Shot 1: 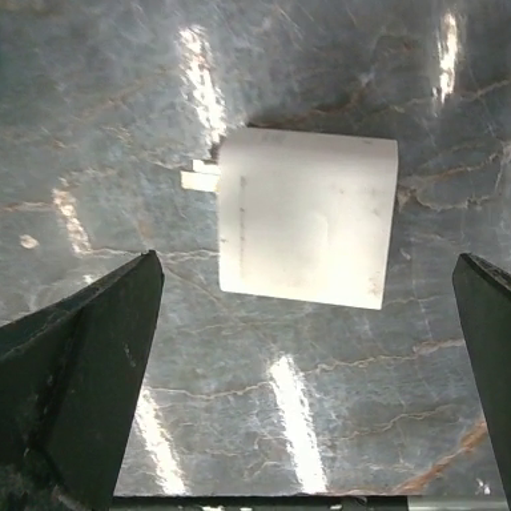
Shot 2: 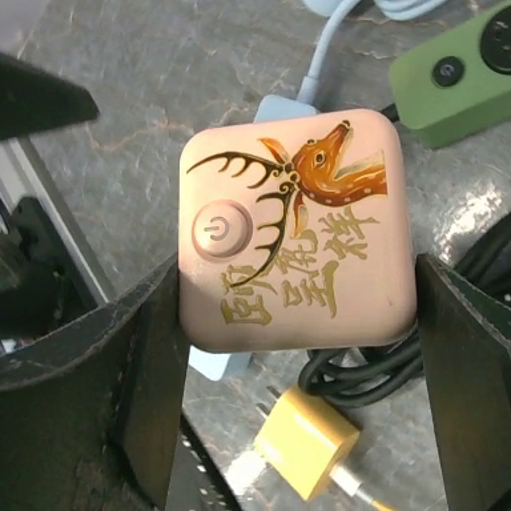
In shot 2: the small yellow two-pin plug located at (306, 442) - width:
44 millimeters
